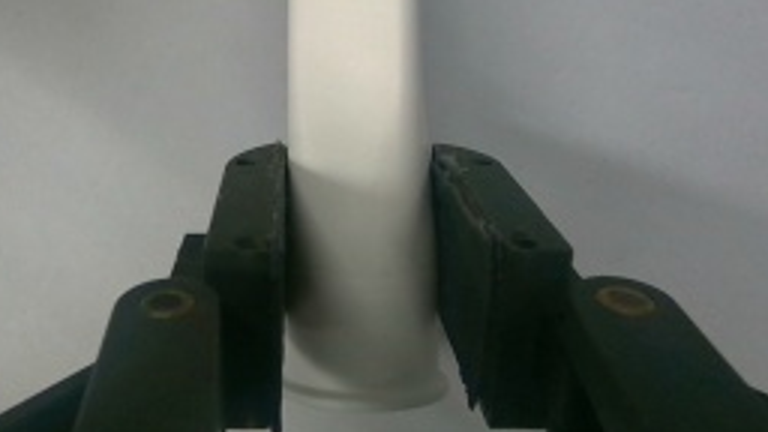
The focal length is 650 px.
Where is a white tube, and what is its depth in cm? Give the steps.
Pixel: (361, 256)
Edge pixels: (289, 105), (421, 105)
Size in pixels = 421 − 289 = 132 px
Real size ≈ 1.7 cm
Distance from the camera = focal length × real size / size in pixels = 650 × 1.7 / 132 = 8.4 cm
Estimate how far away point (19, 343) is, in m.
0.15
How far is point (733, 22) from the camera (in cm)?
10.7
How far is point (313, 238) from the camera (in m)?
0.09
